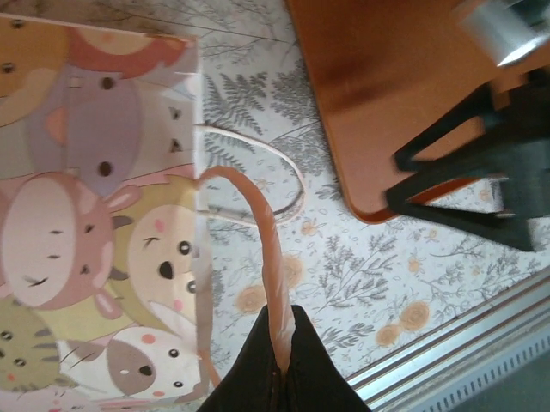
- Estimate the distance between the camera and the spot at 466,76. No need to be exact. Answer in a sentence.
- The spot at 466,76 sits about 13 inches away.
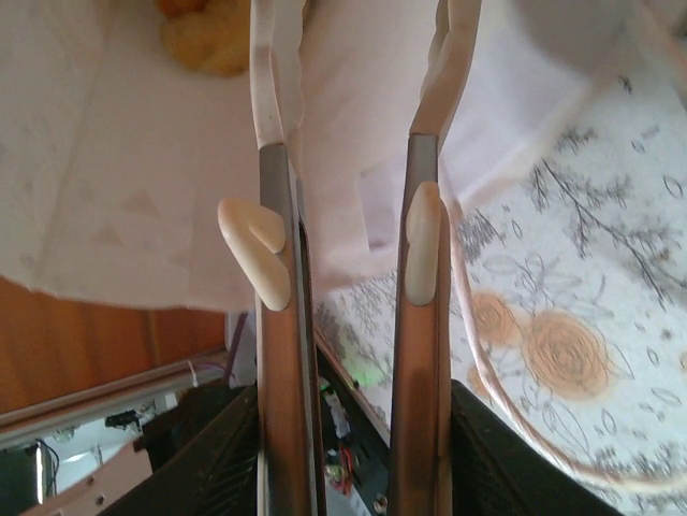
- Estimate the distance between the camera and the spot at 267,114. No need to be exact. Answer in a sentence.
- The spot at 267,114 sits about 4 inches away.
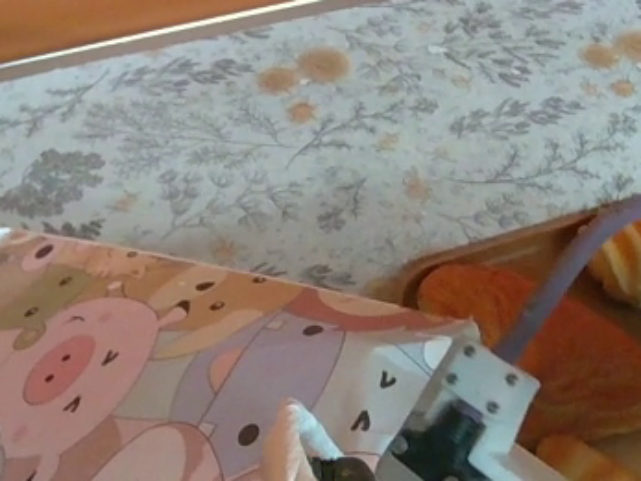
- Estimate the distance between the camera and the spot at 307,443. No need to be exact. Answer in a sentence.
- The spot at 307,443 sits about 4 inches away.
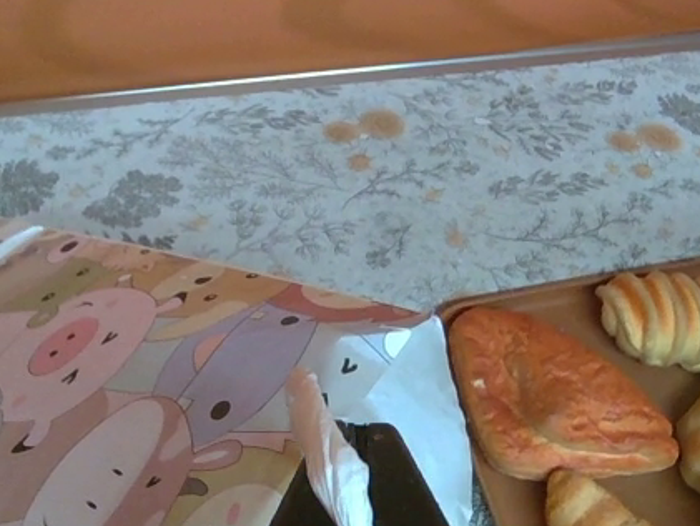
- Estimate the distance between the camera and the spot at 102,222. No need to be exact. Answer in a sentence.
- The spot at 102,222 sits about 19 inches away.
